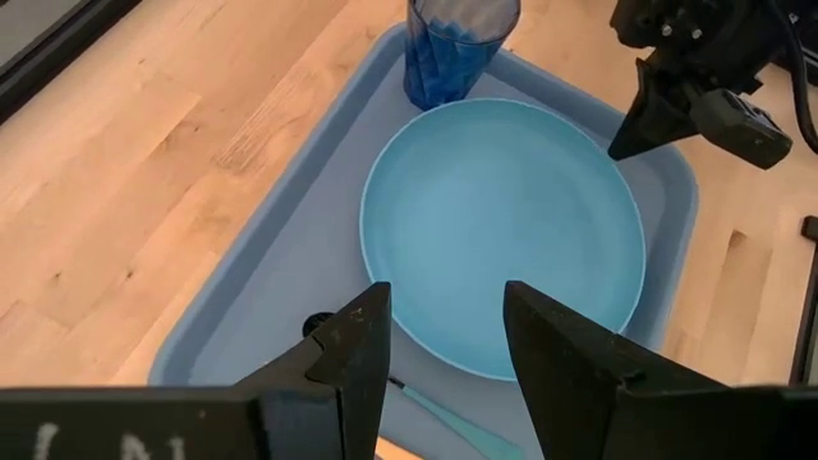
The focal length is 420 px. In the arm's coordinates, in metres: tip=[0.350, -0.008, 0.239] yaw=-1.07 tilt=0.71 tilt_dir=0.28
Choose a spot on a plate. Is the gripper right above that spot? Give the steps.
Plate: at (499, 205)
Spot straight below the gripper: (372, 356)
Offset right in the picture ≈ 0.112 m
Offset up in the picture ≈ 0.134 m
Picture right, in the arm's axes = (cos(yaw), sin(yaw)) = (cos(-1.07), sin(-1.07)) = (0.480, -0.877)
Picture up, in the arm's axes = (-sin(yaw), cos(yaw)) = (0.877, 0.480)
Move = offset right × picture right + offset up × picture up = 0.112 × (0.480, -0.877) + 0.134 × (0.877, 0.480) = (0.171, -0.034) m
Target = tip + move = (0.350, -0.008) + (0.171, -0.034) = (0.521, -0.042) m
Distance to move = √(0.171² + (-0.034)²) = 0.174 m
Lined up (within 0.02 m)? 0.174 ≥ 0.02, so no
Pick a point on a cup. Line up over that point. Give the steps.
Cup: at (447, 51)
Spot straight below the gripper: (372, 356)
Offset right in the picture ≈ 0.043 m
Offset up in the picture ≈ 0.217 m
Picture right, in the arm's axes = (cos(yaw), sin(yaw)) = (cos(-1.07), sin(-1.07)) = (0.480, -0.877)
Picture up, in the arm's axes = (-sin(yaw), cos(yaw)) = (0.877, 0.480)
Move = offset right × picture right + offset up × picture up = 0.043 × (0.480, -0.877) + 0.217 × (0.877, 0.480) = (0.211, 0.066) m
Target = tip + move = (0.350, -0.008) + (0.211, 0.066) = (0.561, 0.058) m
Distance to move = √(0.211² + 0.066²) = 0.221 m
Already lined up (within 0.02 m)? 0.221 ≥ 0.02, so no
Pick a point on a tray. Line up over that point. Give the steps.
Tray: at (288, 275)
Spot straight below the gripper: (372, 356)
Offset right in the picture ≈ -0.070 m
Offset up in the picture ≈ 0.063 m
Picture right, in the arm's axes = (cos(yaw), sin(yaw)) = (cos(-1.07), sin(-1.07)) = (0.480, -0.877)
Picture up, in the arm's axes = (-sin(yaw), cos(yaw)) = (0.877, 0.480)
Move = offset right × picture right + offset up × picture up = -0.070 × (0.480, -0.877) + 0.063 × (0.877, 0.480) = (0.022, 0.092) m
Target = tip + move = (0.350, -0.008) + (0.022, 0.092) = (0.372, 0.084) m
Distance to move = √(0.022² + 0.092²) = 0.095 m
Already lined up (within 0.02 m)? 0.095 ≥ 0.02, so no
